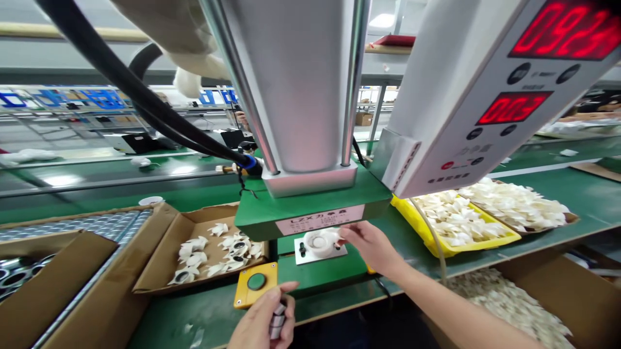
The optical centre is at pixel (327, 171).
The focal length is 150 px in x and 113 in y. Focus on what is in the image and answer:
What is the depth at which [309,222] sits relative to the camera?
0.120 meters

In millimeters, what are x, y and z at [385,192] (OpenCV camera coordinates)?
(49, 24, 130)

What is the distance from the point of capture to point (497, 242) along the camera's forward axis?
32.7 centimetres

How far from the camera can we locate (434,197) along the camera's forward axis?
43.5 cm

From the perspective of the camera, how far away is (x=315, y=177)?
12.1cm

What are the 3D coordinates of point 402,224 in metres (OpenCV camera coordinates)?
(0.211, 0.200, 0.435)

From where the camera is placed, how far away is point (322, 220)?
123 millimetres

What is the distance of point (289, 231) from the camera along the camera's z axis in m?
0.122

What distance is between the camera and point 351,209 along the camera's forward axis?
0.122 m

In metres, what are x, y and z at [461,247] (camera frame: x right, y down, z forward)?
(0.280, 0.212, 0.320)

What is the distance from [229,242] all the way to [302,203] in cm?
38.9

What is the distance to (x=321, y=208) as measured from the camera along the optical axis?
0.115m

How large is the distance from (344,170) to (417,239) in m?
0.420

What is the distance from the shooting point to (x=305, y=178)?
0.120 meters
